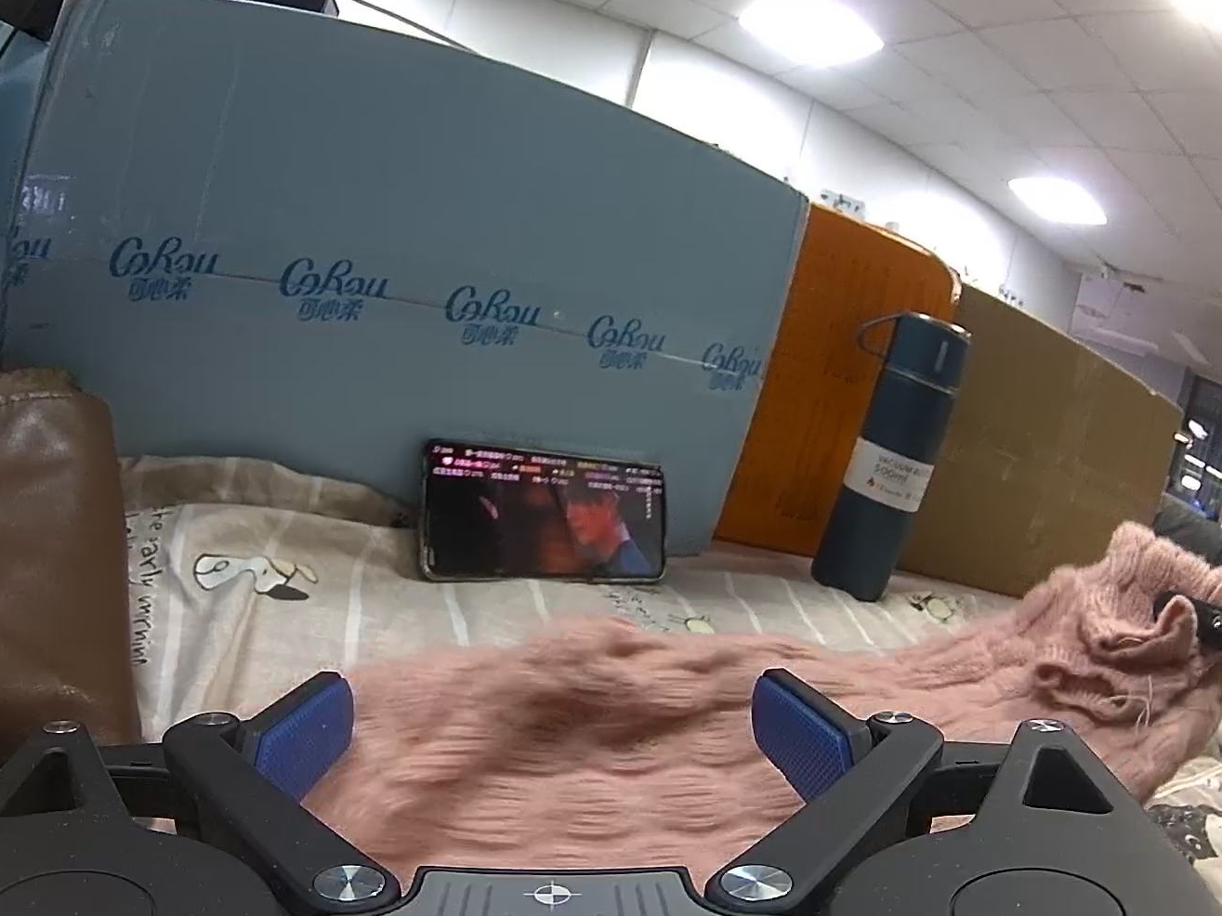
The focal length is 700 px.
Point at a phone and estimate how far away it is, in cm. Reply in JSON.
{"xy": [504, 511], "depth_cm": 37.9}
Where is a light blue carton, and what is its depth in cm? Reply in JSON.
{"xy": [312, 242], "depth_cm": 30.1}
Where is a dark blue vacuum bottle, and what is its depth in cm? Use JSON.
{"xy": [886, 481], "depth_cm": 47.9}
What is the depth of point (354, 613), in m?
0.281
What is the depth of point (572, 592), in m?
0.378
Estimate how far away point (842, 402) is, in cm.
53.2
